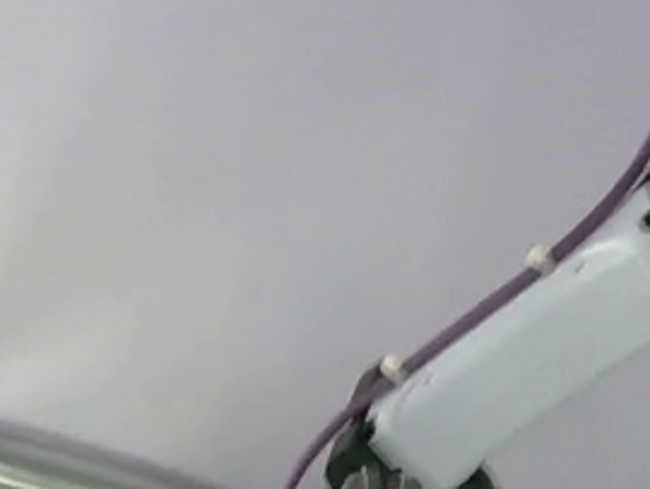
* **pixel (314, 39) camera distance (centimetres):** 70.1
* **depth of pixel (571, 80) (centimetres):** 67.3
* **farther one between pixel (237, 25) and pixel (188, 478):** pixel (188, 478)
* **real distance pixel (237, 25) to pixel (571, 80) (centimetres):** 24.3
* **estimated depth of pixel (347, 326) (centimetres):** 81.5
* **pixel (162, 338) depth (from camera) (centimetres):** 86.8
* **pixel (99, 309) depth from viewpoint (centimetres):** 86.9
